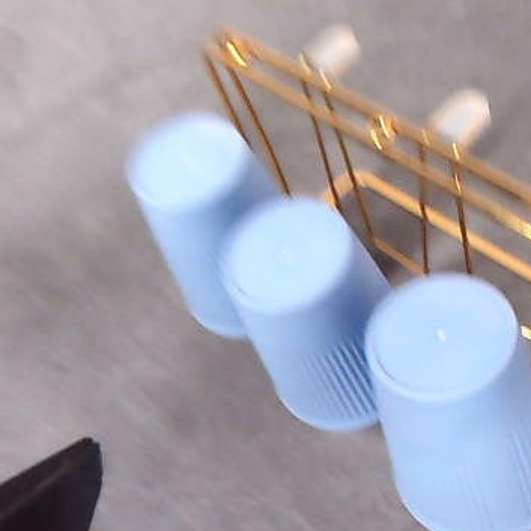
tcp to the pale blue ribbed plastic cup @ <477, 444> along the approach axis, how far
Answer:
About 11.3 cm.
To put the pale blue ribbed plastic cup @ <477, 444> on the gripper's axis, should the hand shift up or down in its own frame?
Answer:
Down.
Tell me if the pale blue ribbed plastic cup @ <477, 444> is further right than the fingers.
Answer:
yes
